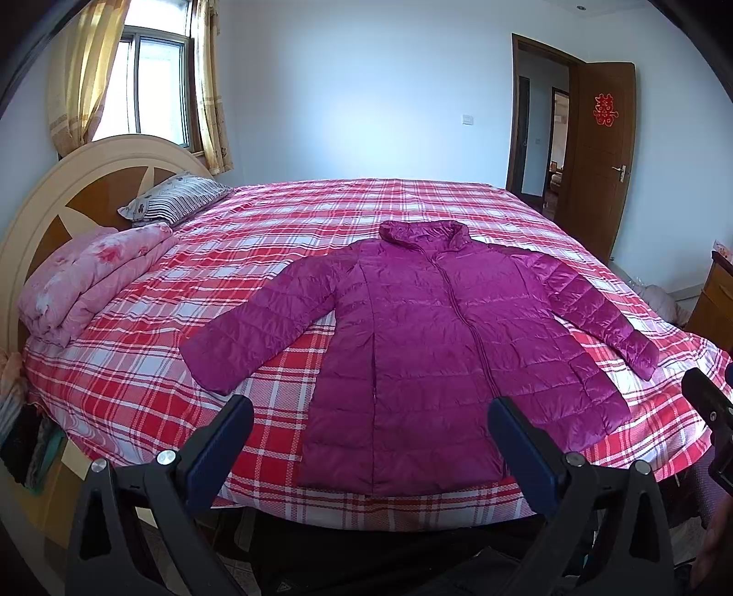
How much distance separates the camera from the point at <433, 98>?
Approximately 181.4 centimetres.

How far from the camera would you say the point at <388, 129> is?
Somewhere near 200.9 centimetres.

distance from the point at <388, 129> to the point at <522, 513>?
They're about 253.4 centimetres apart.

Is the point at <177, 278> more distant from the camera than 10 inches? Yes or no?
yes

